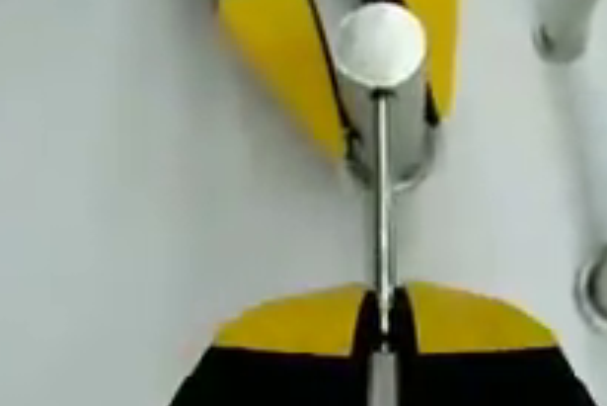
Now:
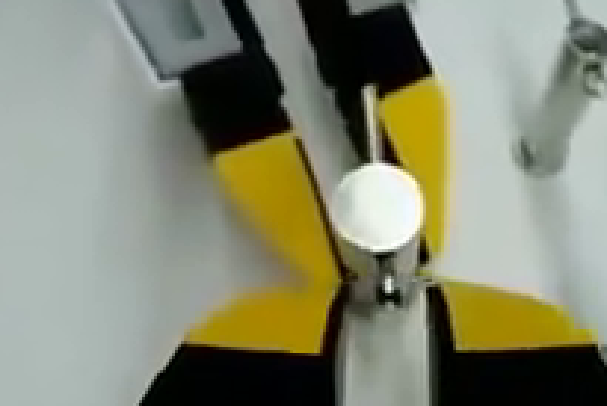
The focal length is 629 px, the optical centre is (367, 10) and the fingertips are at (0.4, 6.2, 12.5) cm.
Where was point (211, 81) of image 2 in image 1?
out of view
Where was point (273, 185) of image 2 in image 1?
[282, 38]
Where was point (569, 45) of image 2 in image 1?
out of view
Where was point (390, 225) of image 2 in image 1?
[391, 59]
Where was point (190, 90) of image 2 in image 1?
out of view
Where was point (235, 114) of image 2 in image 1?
out of view
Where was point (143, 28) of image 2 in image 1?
out of view
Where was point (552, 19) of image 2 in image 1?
out of view
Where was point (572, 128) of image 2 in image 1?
[591, 8]
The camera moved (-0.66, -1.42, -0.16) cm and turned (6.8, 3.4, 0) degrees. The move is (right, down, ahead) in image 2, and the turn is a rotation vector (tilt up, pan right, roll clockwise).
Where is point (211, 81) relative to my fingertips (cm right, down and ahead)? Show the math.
Same point in image 1: out of view, so can't triangulate
Depth ≈ 14.4 cm
Right of the camera = (x - centre x) × depth / focal length = (211 - 367) × 14.4 / 629 = -3.6 cm
Down from the camera = (y - centre y) × depth / focal length = (81 - 10) × 14.4 / 629 = 1.6 cm
From the fingertips = (right, down, depth) - fingertips = (-3.6, 1.6, 14.4) - (0.4, 6.2, 12.5) = (-4.0, -4.6, 1.9) cm
Between the fingers? no
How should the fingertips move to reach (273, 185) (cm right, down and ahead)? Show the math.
Same point in image 1: (282, 38)
Lens distortion: too large to triangulate
Depth ≈ 14.2 cm
Right of the camera ≈ -2.2 cm
Down from the camera ≈ 4.1 cm
From the fingertips = (right, down, depth) - fingertips = (-2.2, 4.1, 14.2) - (0.4, 6.2, 12.5) = (-2.6, -2.1, 1.7) cm
Between the fingers? no
